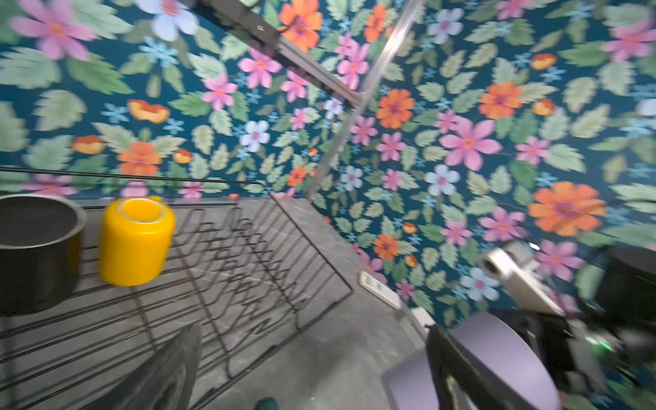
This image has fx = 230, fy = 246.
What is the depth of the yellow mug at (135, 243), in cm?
30.5
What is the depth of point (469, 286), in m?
0.668
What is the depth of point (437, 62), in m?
0.684
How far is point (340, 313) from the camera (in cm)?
53.8
